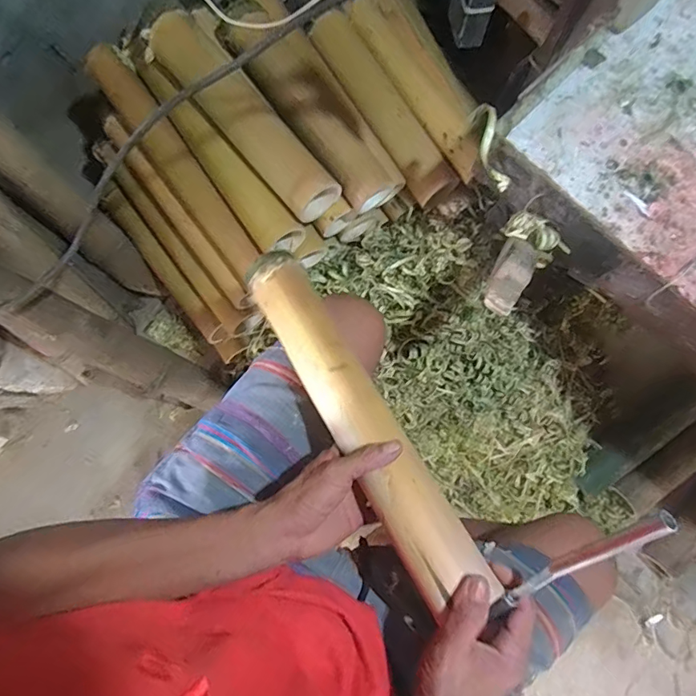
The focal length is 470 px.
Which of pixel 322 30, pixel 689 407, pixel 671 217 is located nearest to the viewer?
pixel 671 217

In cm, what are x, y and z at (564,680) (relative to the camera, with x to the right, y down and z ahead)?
(42.2, 64.2, 90.2)

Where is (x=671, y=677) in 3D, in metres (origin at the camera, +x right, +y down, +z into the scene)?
(0.621, 0.630, 0.875)

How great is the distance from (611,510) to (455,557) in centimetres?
69.3

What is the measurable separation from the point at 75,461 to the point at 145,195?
51.8 centimetres

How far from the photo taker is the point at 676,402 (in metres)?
0.89

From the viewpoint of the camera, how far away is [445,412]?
31.40 inches

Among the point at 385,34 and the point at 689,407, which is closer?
the point at 385,34

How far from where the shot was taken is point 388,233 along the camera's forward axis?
2.652 ft

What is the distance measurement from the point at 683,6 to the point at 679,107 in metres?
0.14

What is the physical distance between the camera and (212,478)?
0.49 meters

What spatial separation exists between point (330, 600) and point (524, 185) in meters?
0.49

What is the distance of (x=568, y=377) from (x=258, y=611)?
72.8 centimetres

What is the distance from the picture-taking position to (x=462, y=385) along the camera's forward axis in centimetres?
77.1

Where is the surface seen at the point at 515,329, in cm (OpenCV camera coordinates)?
(28.0, -3.2, 75.8)

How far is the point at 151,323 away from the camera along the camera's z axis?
0.96 m

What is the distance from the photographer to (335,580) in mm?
484

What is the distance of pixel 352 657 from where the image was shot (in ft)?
1.40

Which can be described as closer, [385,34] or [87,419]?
[385,34]

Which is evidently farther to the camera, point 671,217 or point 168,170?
point 168,170

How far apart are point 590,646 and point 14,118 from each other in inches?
59.97

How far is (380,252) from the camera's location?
79.0 cm

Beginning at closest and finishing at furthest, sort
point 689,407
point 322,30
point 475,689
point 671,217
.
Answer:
point 475,689 < point 671,217 < point 322,30 < point 689,407
